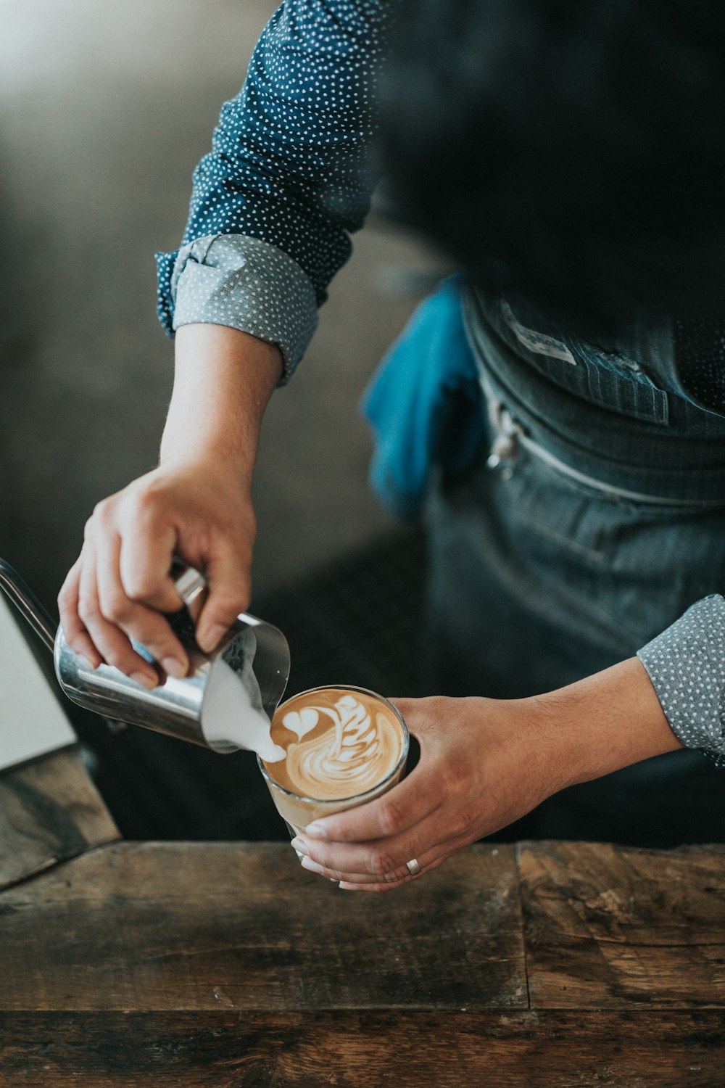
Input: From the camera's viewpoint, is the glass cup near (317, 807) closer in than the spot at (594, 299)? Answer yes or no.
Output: No.
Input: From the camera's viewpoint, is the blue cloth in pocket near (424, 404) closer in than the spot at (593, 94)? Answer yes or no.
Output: No.
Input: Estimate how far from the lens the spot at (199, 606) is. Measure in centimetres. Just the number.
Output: 66.7
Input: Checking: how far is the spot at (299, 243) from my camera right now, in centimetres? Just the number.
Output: 83.0
